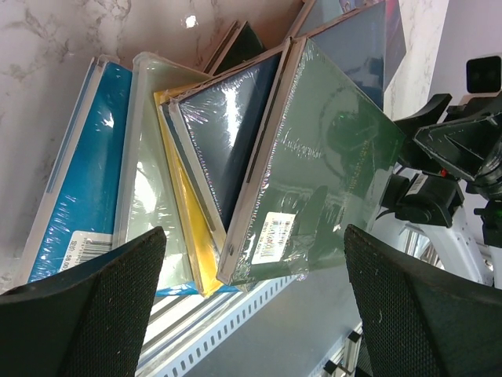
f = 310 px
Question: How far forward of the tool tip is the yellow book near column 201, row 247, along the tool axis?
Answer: 2.4 cm

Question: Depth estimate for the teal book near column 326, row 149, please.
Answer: 21.7 cm

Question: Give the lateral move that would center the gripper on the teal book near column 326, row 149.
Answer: Right 5.2 cm

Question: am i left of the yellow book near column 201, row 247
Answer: No

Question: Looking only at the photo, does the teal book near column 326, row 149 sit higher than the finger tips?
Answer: Yes

